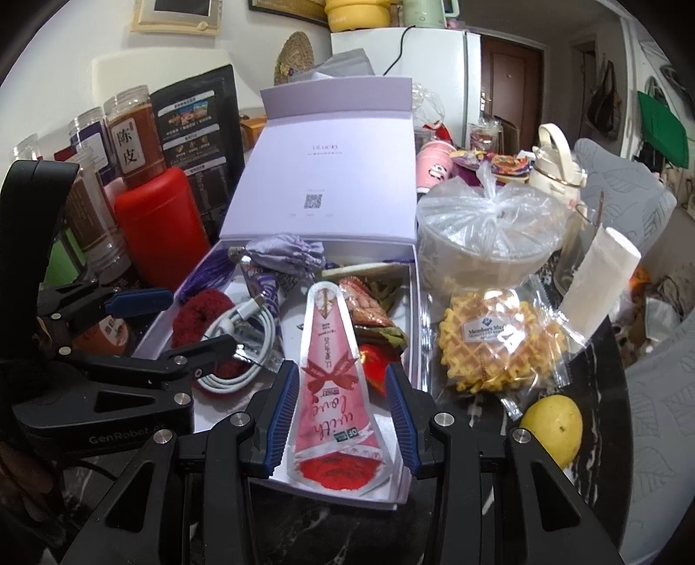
Of the spot at pixel (536,111) and the spot at pixel (448,122), the shallower in depth is the spot at pixel (448,122).
From the lens, the spot at pixel (276,477) is about 6.1 inches away.
The Euclidean distance from the spot at pixel (506,396) to the spot at pixel (430,276) measures 5.1 inches.
Looking at the spot at pixel (394,460) and the spot at pixel (430,276), the one further back is the spot at pixel (430,276).
Looking through the camera, the spot at pixel (506,396) is about 6.9 inches away.
The depth of the spot at pixel (451,505) is 1.7 inches.
Straight-line distance, the spot at pixel (451,505) to the spot at pixel (448,122): 37.8 inches.
